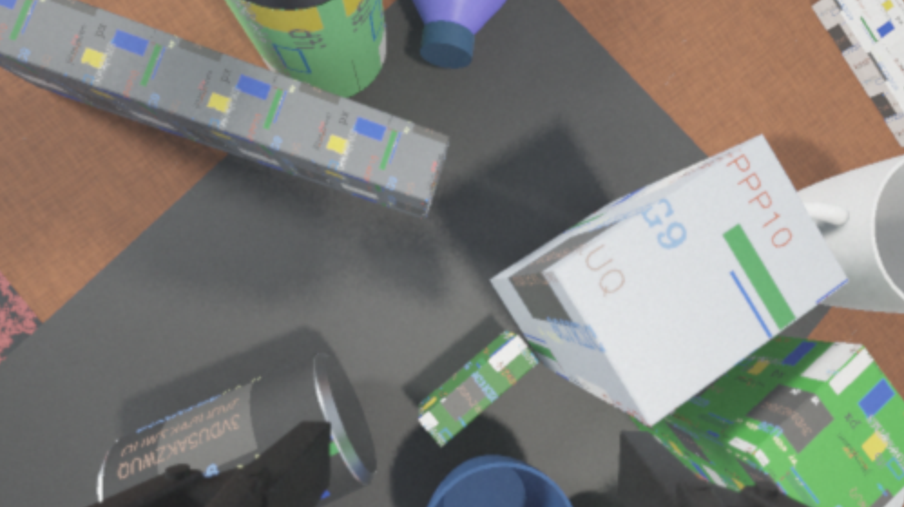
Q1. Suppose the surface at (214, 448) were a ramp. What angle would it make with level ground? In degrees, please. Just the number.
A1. 27

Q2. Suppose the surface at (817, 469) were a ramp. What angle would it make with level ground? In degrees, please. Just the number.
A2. 0

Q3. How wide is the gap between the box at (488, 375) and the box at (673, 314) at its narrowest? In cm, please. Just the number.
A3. 0.6

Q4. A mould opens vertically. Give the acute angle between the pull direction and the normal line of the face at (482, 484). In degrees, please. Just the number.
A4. 0

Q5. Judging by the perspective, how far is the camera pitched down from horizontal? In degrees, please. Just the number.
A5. 84

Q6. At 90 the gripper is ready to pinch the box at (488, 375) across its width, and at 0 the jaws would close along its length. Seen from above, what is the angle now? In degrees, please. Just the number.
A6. 41

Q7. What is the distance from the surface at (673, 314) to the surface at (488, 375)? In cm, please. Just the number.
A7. 12.7

